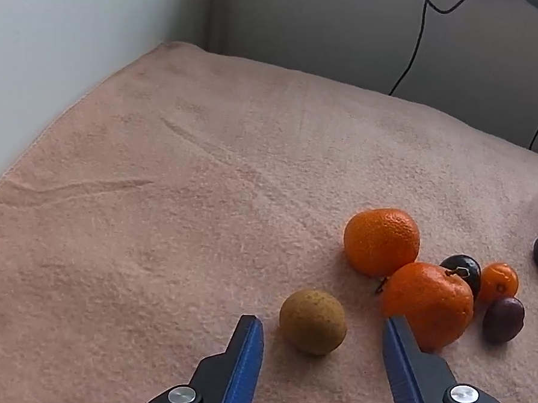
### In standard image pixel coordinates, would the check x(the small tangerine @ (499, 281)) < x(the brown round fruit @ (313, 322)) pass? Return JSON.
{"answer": "no"}

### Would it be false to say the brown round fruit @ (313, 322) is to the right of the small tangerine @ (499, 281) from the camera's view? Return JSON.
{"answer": "yes"}

